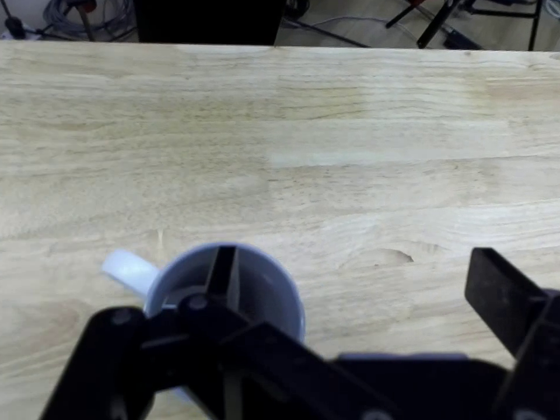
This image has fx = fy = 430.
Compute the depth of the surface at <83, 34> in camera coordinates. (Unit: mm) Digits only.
1166
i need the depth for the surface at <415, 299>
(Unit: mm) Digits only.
384
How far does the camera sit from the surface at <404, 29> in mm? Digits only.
1445
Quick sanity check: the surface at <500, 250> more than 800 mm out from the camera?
No.
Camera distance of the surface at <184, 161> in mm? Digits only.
379
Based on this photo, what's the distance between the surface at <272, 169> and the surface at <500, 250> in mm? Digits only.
237
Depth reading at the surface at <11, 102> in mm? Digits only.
362
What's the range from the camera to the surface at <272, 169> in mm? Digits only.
396
